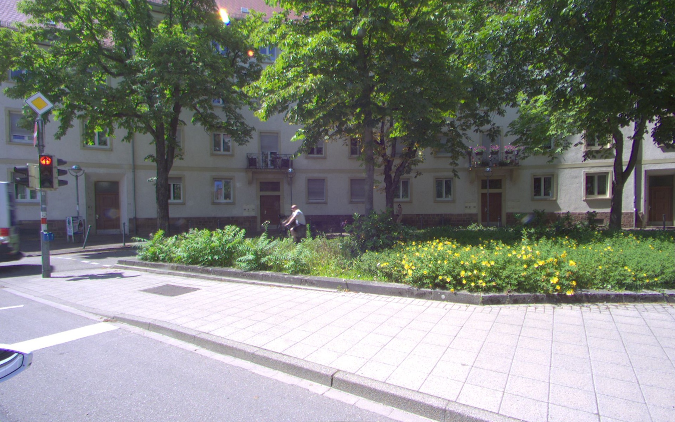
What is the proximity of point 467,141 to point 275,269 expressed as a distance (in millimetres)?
20260

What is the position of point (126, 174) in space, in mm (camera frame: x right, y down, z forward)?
(-12509, -2410, 20409)

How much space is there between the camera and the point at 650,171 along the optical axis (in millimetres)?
20957

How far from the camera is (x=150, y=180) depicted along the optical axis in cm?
1757

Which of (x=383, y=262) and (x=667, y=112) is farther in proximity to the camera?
(x=667, y=112)

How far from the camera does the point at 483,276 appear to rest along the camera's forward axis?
197 inches

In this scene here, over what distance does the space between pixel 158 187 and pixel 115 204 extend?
5.06 meters

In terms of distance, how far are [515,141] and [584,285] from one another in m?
20.9

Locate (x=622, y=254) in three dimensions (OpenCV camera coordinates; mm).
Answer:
(4555, 568, 5517)

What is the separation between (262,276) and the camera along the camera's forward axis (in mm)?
7051

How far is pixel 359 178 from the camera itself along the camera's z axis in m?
24.3

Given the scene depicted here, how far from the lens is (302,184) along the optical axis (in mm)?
23804

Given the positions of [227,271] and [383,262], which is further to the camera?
[227,271]

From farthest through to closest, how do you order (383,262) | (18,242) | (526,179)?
(526,179), (18,242), (383,262)

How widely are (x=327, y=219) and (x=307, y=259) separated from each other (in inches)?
655

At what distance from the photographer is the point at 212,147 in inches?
876

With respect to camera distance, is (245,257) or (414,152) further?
(414,152)

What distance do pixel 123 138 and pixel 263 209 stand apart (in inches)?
356

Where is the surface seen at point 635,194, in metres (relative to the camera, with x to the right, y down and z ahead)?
(18.16, -1.34, 21.07)

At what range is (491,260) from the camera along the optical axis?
512cm

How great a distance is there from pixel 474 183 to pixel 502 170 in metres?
1.91

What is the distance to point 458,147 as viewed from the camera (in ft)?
63.8

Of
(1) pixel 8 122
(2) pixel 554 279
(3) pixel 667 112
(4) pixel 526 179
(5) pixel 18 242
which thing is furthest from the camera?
(4) pixel 526 179
